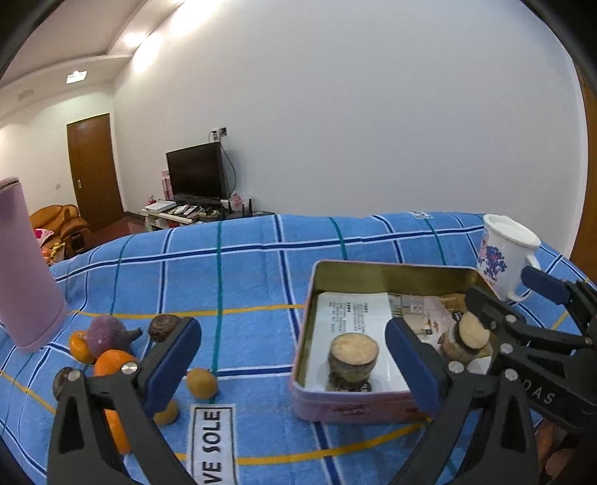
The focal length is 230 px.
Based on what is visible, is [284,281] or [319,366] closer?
[319,366]

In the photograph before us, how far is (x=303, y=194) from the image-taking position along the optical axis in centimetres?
141.9

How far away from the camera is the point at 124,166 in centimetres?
287.6

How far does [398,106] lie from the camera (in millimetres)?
882

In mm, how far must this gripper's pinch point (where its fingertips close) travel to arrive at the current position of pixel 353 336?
63

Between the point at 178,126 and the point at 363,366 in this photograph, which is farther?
the point at 178,126

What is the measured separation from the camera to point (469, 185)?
2.797ft

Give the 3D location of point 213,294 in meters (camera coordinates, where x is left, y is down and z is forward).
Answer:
(0.092, 0.046, 0.252)

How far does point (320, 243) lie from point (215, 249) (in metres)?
0.134

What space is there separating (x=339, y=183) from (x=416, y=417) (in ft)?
4.186

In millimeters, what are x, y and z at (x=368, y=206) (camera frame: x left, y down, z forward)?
(-432, -274, 1225)

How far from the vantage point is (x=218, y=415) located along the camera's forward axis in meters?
0.134

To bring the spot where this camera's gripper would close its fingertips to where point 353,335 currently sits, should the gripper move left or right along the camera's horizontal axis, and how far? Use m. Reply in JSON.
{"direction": "right", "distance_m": 0.047}

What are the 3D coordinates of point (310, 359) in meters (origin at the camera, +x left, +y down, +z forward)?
(-0.016, 0.091, 0.183)

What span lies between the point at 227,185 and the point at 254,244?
1.608 m

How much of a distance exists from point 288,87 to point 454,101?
3.145 ft

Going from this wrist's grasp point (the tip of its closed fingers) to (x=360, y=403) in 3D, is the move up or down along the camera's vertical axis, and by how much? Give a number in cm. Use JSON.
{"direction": "down", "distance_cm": 5.2}

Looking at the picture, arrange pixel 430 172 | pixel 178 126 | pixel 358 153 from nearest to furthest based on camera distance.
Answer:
1. pixel 430 172
2. pixel 358 153
3. pixel 178 126

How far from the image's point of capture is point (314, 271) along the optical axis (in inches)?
8.73

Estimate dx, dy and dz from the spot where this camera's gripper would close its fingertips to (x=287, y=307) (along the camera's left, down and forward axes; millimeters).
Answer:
(5, 23, 114)

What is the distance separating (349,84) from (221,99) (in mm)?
1013

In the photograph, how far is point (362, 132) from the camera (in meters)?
1.052

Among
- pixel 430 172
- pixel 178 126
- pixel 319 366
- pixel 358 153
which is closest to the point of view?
pixel 319 366

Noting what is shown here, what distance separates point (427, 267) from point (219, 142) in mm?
1625

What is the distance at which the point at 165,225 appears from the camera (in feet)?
6.243

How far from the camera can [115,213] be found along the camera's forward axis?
3.240 m

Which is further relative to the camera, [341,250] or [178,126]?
[178,126]
